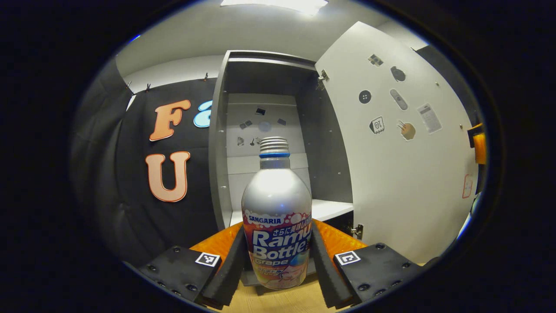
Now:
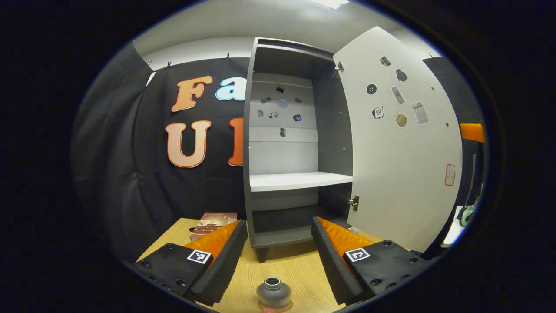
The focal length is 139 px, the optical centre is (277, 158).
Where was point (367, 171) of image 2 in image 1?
[369, 196]
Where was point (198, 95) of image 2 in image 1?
[176, 123]
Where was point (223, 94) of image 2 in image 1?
[201, 120]
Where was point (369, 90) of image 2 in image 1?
[362, 99]
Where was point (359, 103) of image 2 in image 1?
[352, 116]
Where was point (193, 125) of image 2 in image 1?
[172, 156]
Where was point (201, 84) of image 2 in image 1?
[179, 109]
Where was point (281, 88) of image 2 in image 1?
[261, 109]
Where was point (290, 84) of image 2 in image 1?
[272, 104]
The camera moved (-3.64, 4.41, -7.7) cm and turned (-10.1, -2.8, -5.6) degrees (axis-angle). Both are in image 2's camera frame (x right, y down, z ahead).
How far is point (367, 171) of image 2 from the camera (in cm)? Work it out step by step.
Same point in image 1: (369, 196)
Lens distortion: too large to triangulate
Depth ≈ 35.0 cm
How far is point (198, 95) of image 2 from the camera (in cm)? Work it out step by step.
Same point in image 1: (176, 123)
Lens distortion: too large to triangulate
Depth ≈ 70.4 cm
